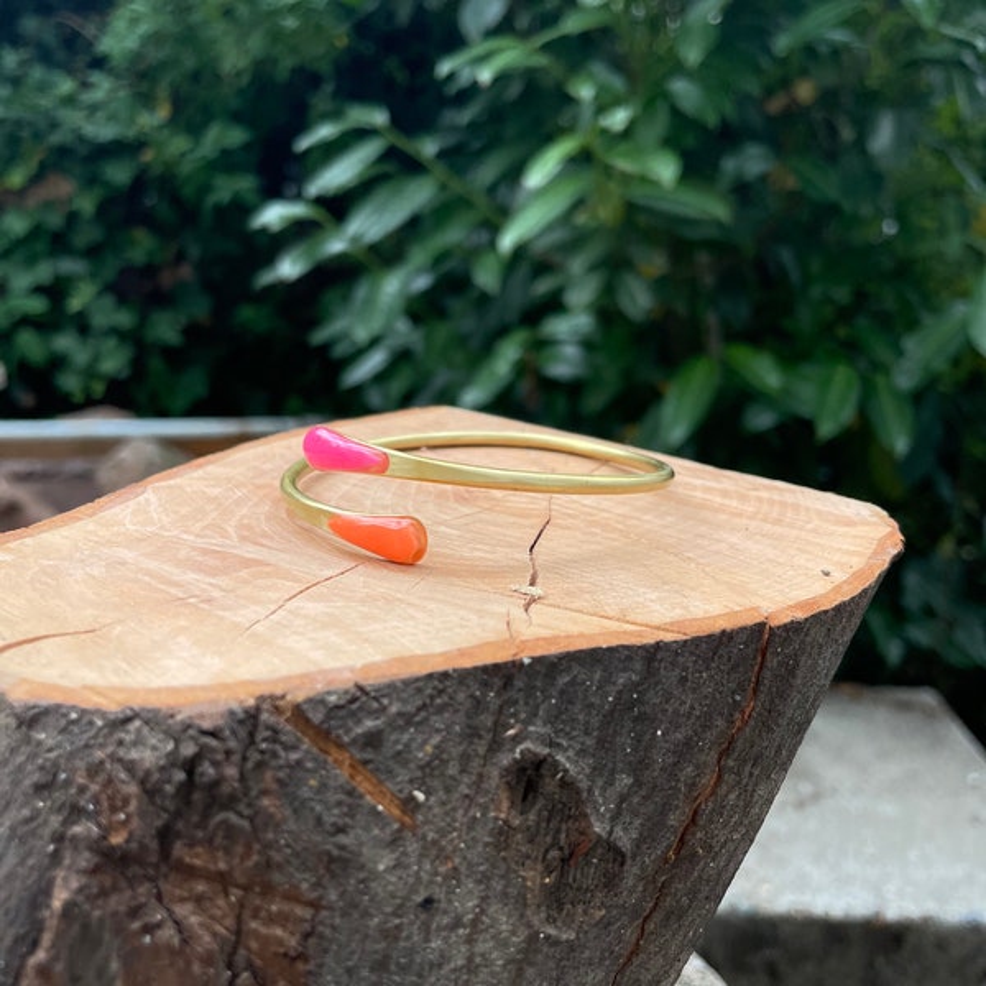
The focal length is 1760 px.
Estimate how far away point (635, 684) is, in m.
0.249
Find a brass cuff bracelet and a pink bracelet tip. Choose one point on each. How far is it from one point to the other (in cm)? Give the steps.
Brass cuff bracelet: at (456, 474), depth: about 28.3 cm
Pink bracelet tip: at (342, 452), depth: about 29.1 cm
Difference in the image plane: about 1.9 cm
Depth difference = 29.1 - 28.3 = 0.8 cm
Total distance = sqrt(difference in the image plane^2 + depth difference^2) = sqrt(1.9^2 + 0.8^2) = 2.1 cm
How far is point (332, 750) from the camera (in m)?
0.233
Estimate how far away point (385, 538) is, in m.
0.268
